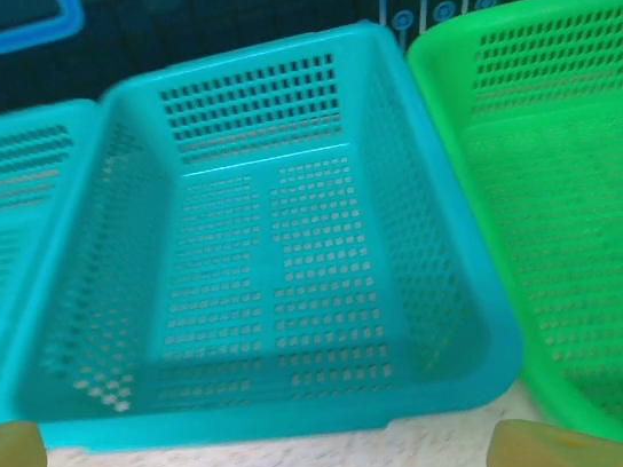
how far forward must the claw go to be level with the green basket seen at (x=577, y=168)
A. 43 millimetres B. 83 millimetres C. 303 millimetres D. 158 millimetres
C
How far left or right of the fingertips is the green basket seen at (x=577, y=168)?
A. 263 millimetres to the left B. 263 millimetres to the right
B
